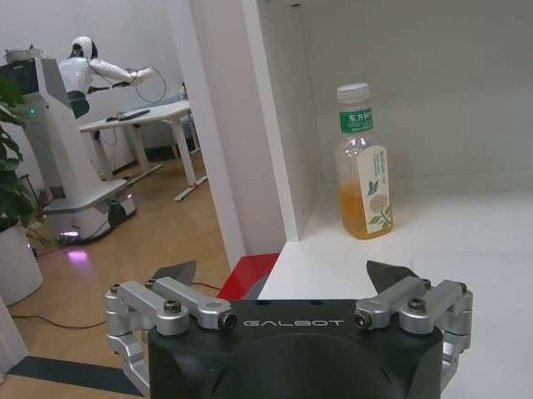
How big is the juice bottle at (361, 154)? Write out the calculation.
Physical size ≈ 20.2 cm
Edge pixels: (355, 85), (369, 238)
Size in the image = √((369 - 355)² + (238 - 85)²) = 154 px
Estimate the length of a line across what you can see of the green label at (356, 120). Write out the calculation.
Physical size ≈ 4.0 cm
Edge pixels: (340, 123), (372, 119)
Size in the image = √((372 - 340)² + (123 - 119)²) = 32 px
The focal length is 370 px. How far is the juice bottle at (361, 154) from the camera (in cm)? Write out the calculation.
Distance = focal length · physical size / size in the image = 370 · 20.2 / 154 = 48.5 cm
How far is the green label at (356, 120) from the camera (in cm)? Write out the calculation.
Distance = focal length · physical size / size in the image = 370 · 4.0 / 32 = 46.2 cm
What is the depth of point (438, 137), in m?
0.641
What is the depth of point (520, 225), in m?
0.457
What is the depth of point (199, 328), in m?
0.138
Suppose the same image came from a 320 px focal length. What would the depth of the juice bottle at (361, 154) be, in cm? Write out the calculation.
Distance = focal length · physical size / size in the image = 320 · 20.2 / 154 = 42.0 cm
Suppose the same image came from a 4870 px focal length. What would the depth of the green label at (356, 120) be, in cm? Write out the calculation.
Distance = focal length · physical size / size in the image = 4870 · 4.0 / 32 = 608.8 cm
